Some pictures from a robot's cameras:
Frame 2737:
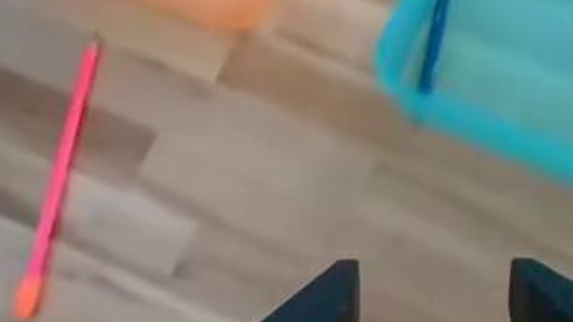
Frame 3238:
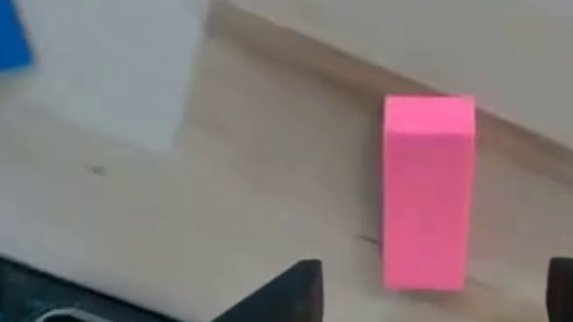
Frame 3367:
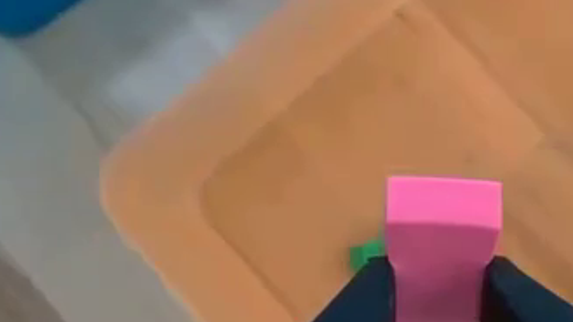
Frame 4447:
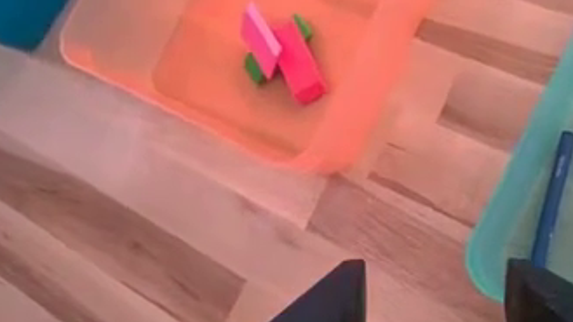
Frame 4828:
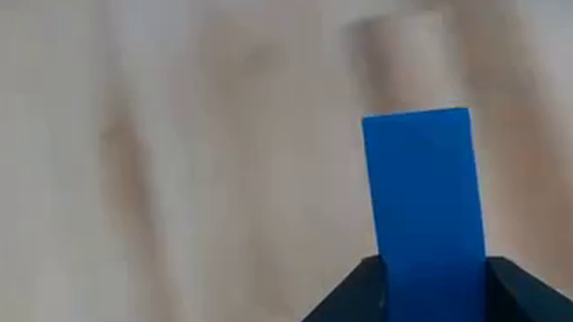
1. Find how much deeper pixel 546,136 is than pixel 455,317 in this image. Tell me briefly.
by 14.3 cm
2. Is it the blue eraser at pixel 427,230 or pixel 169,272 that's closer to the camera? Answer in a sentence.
Pretty sure it's the blue eraser at pixel 427,230.
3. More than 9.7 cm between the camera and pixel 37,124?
yes
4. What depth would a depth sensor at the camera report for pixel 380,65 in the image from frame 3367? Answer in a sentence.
I'd estimate 26.4 cm.
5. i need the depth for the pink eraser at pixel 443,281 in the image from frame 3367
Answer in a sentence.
Its depth is about 9.8 cm.
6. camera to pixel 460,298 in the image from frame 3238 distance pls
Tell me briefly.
14.7 cm from the camera.
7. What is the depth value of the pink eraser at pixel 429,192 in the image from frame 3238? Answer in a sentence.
It's about 13.0 cm away.
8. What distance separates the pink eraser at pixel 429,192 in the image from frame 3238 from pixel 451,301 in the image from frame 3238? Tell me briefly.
About 3.8 cm, straight-line.
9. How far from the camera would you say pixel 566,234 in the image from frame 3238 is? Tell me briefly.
Roughly 13.2 cm from the viewpoint.
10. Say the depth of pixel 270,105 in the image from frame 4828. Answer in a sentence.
Pixel 270,105 in the image from frame 4828 sits about 23.3 cm away.
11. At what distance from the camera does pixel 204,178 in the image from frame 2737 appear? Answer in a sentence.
That's 37.1 cm.
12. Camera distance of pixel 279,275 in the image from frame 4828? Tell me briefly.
Approximately 21.9 cm.
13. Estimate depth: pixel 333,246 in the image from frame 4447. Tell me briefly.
Roughly 33.3 cm.
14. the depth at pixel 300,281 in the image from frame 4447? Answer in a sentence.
Pixel 300,281 in the image from frame 4447 sits about 33.7 cm away.
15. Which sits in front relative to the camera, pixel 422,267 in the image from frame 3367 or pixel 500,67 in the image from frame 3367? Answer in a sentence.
Pretty sure it's pixel 422,267 in the image from frame 3367.
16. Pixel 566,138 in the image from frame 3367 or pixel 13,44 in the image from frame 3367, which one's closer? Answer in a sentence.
I'd say pixel 566,138 in the image from frame 3367.
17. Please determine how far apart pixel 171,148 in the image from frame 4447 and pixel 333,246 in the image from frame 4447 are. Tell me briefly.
Roughly 13.7 cm in a straight line.
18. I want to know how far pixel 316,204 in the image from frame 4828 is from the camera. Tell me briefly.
22.5 cm from the camera.
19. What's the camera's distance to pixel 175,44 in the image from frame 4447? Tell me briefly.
Looks like 42.1 cm.
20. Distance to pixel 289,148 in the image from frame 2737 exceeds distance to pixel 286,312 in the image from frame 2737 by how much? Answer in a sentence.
Depth difference is 28.4 cm.
